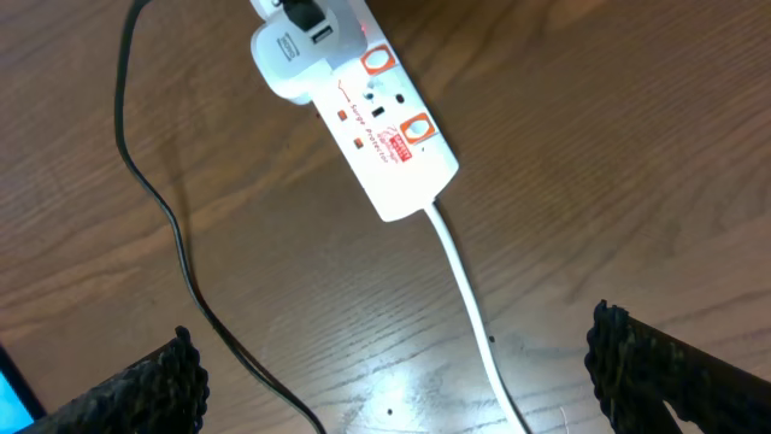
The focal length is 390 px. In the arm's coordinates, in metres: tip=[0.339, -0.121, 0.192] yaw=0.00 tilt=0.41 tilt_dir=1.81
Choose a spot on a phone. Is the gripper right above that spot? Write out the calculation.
Phone: at (22, 410)
Going straight down, the gripper lands at: (410, 252)
Offset right in the picture ≈ -0.334 m
Offset up in the picture ≈ -0.143 m
Picture right, in the arm's axes = (cos(yaw), sin(yaw)) = (cos(0.00), sin(0.00)) = (1.000, 0.000)
Picture up, in the arm's axes = (-sin(yaw), cos(yaw)) = (0.000, 1.000)
Move = offset right × picture right + offset up × picture up = -0.334 × (1.000, 0.000) + (-0.143) × (0.000, 1.000) = (-0.334, -0.143) m
Target = tip + move = (0.339, -0.121) + (-0.334, -0.143) = (0.005, -0.264) m
Length of the move = √((-0.334)² + (-0.143)²) = 0.363 m
Lined up (within 0.02 m)? 0.363 ≥ 0.02, so no
